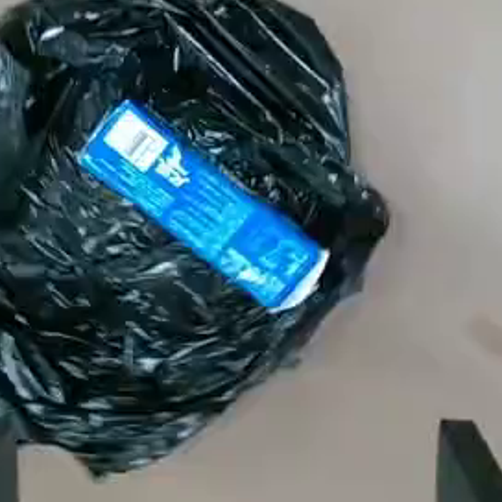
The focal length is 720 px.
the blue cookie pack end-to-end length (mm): 188
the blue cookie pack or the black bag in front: blue cookie pack
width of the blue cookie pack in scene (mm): 56
